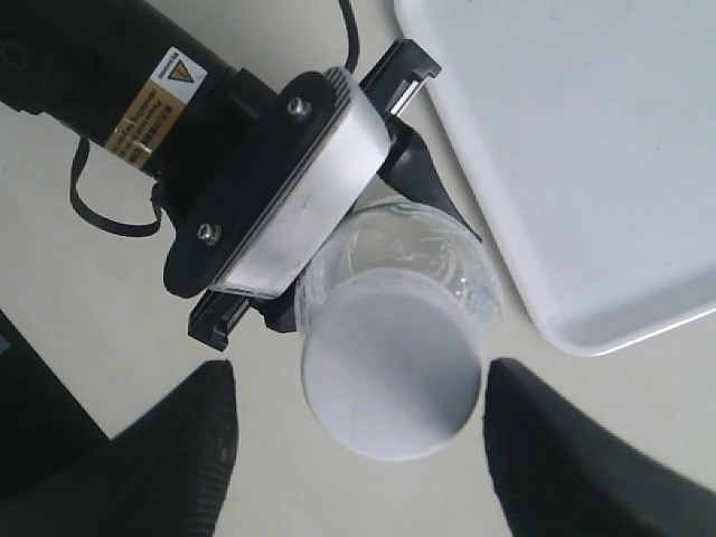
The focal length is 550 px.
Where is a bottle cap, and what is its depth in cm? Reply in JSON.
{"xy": [391, 368], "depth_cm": 11.6}
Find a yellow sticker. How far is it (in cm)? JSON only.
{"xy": [162, 95], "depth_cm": 19.6}
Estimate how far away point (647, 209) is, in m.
0.324
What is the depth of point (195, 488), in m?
0.094
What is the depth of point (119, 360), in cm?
37.0
